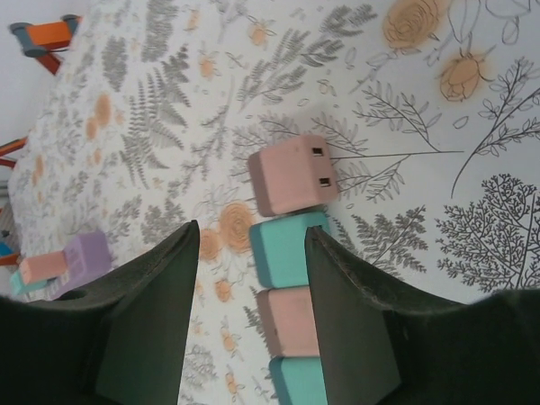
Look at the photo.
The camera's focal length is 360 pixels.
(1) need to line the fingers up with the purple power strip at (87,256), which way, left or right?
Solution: Left
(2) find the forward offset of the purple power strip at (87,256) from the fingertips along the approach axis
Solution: 12.2 centimeters
